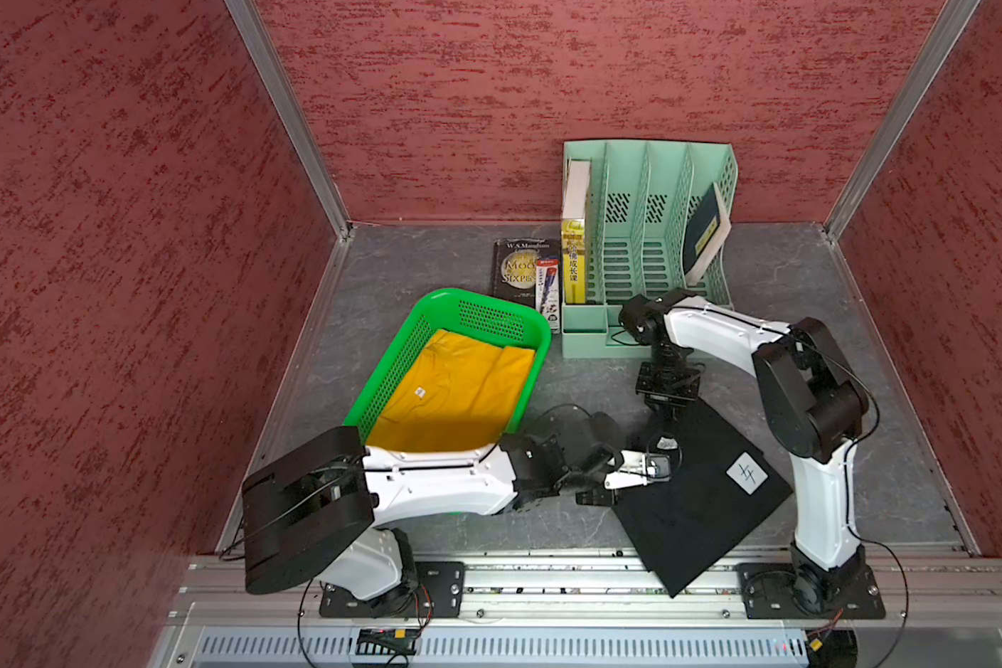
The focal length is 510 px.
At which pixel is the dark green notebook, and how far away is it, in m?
(707, 226), 1.027 m
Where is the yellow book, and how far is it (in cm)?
(574, 217), 86.4 cm
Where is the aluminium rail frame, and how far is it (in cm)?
(580, 627), 74.5 cm
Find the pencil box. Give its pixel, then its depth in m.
(547, 272), 1.093 m
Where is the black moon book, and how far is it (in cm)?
(515, 258), 114.0 cm
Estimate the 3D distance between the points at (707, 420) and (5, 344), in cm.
92.5
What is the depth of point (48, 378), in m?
0.556
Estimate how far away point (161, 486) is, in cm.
71.2
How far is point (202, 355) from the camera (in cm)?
79.0
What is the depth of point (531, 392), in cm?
85.9
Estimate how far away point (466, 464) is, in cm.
54.4
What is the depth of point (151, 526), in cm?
69.8
